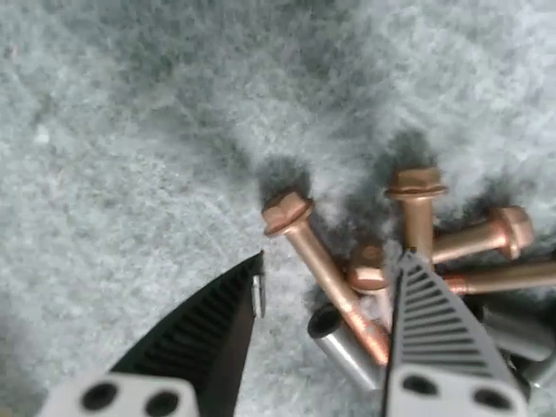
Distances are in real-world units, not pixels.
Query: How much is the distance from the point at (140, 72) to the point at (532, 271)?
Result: 14.9 cm
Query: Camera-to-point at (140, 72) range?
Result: 11.8 cm
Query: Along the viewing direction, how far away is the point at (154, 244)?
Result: 13.9 cm
